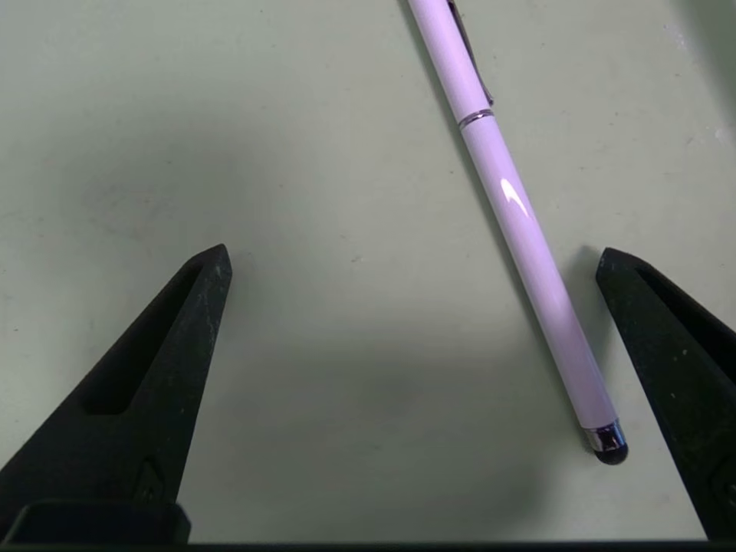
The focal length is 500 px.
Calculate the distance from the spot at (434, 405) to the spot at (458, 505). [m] 0.026
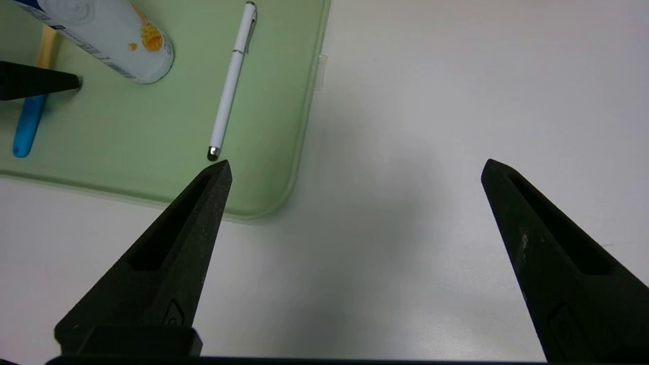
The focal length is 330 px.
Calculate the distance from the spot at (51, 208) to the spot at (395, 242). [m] 0.294
